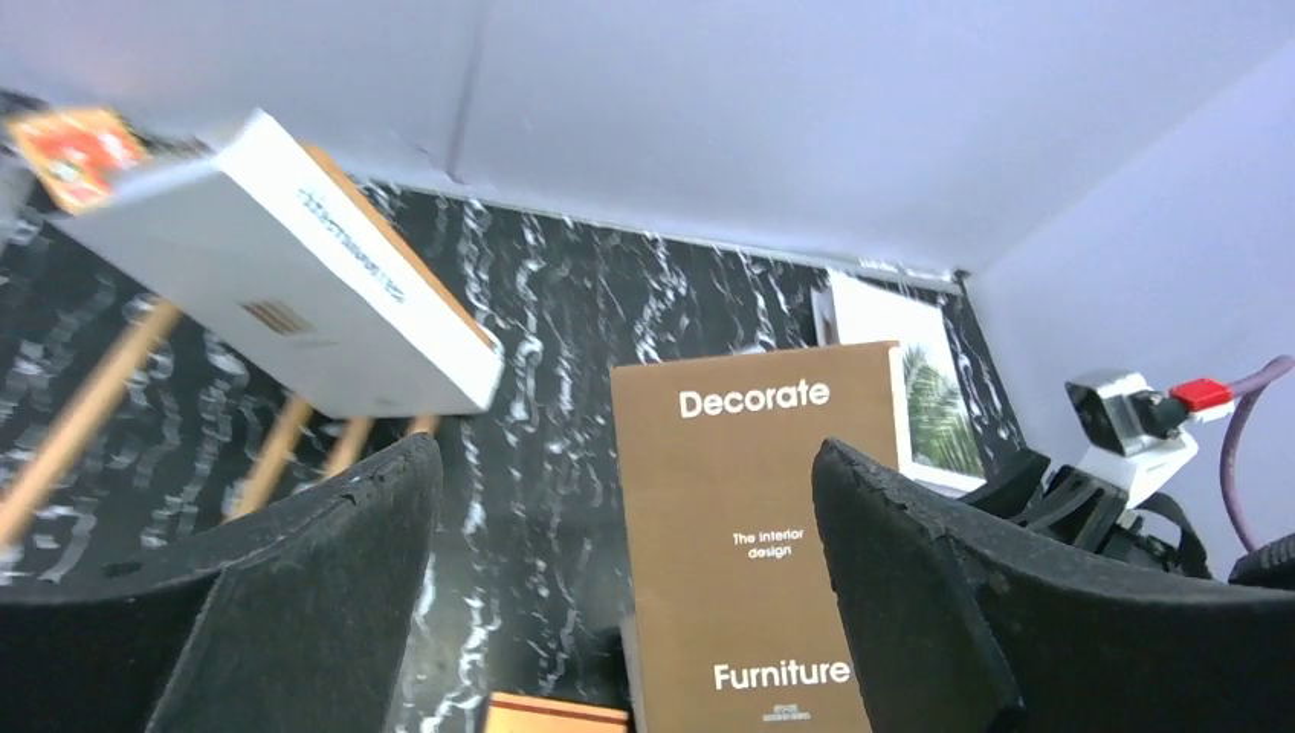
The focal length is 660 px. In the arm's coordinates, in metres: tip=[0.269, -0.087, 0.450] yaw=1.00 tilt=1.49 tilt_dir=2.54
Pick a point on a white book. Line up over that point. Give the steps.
White book: at (289, 284)
Where the gripper would land: (414, 709)
Gap right in the picture ≈ -0.127 m
Gap up in the picture ≈ 0.182 m
Picture right, in the arm's axes = (cos(yaw), sin(yaw)) = (cos(1.00), sin(1.00)) = (0.540, 0.841)
Picture up, in the arm's axes = (-sin(yaw), cos(yaw)) = (-0.841, 0.540)
Move = gap right × picture right + gap up × picture up = -0.127 × (0.540, 0.841) + 0.182 × (-0.841, 0.540) = (-0.222, -0.009) m
Goal = tip + move = (0.269, -0.087) + (-0.222, -0.009) = (0.047, -0.096) m
Distance to move = √((-0.222)² + (-0.009)²) = 0.222 m
Lined up before the move (within 0.02 m)? 0.222 ≥ 0.02, so no
